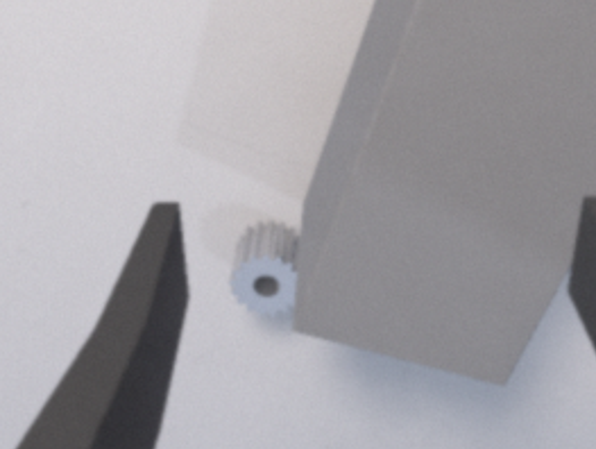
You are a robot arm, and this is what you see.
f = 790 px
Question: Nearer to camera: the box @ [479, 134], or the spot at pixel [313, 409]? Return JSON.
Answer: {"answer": "box @ [479, 134]"}

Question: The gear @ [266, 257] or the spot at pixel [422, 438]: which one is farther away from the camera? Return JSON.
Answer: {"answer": "spot at pixel [422, 438]"}

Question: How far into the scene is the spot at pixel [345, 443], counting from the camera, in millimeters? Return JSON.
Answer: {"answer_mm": 347}

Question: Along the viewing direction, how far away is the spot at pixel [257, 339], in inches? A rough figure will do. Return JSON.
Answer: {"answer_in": 13}

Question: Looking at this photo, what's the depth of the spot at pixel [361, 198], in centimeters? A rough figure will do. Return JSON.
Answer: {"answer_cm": 20}

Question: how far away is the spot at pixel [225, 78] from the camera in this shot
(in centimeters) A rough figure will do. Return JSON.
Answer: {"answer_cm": 26}

